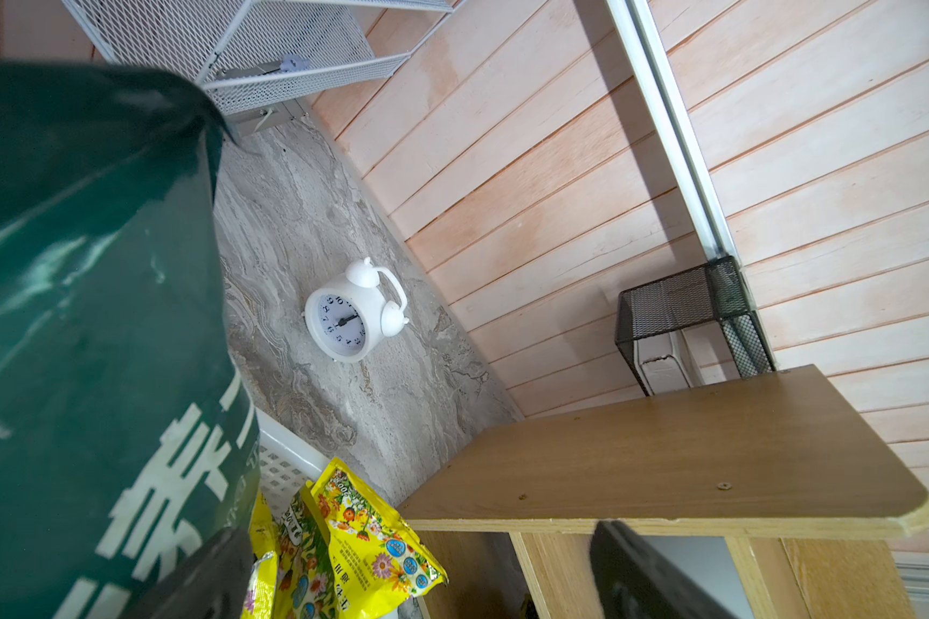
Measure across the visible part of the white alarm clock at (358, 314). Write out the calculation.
Actual size ≈ 7.7 cm
Edge pixels: (333, 278), (378, 342)
Size in the image = √((378 − 333)² + (342 − 278)²) = 78 px
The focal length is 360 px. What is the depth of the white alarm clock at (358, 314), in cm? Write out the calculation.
Distance from the camera = focal length × actual size ÷ size in the image = 360 × 7.7 ÷ 78 = 35.5 cm
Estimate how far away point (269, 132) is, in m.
0.461
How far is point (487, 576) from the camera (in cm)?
47.1
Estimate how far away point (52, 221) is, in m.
0.062
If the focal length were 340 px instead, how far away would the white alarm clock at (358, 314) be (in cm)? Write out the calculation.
Distance from the camera = focal length × actual size ÷ size in the image = 340 × 7.7 ÷ 78 = 33.6 cm
